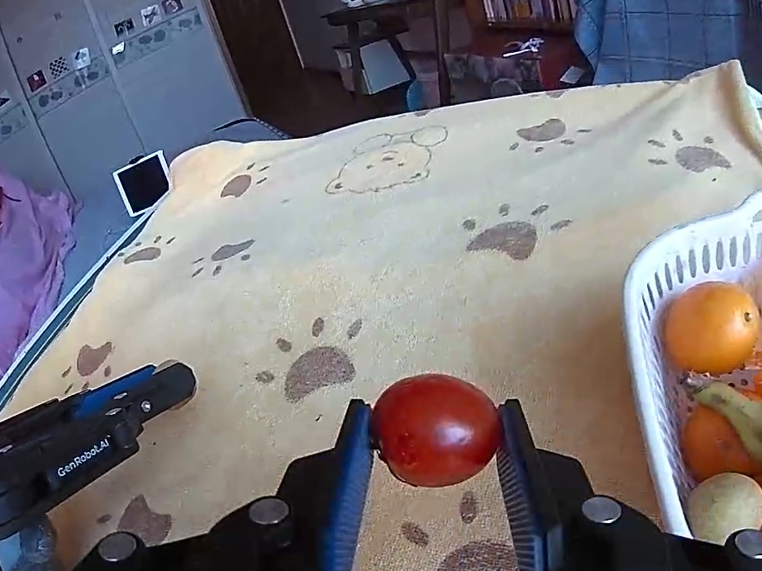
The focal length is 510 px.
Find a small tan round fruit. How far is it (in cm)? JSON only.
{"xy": [726, 502], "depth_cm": 12.1}
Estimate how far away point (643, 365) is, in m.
0.148
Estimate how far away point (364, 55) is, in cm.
300.7
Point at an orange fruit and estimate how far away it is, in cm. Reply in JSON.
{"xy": [713, 323], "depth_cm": 16.6}
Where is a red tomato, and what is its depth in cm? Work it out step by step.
Position in the image: (433, 424)
Edges: (372, 430), (499, 430)
Span in the image = 499 - 372 = 127 px
Physical span ≈ 2.8 cm
Distance = focal length · physical span / span in the image = 510 · 2.8 / 127 = 11.2 cm
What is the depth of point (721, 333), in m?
0.163
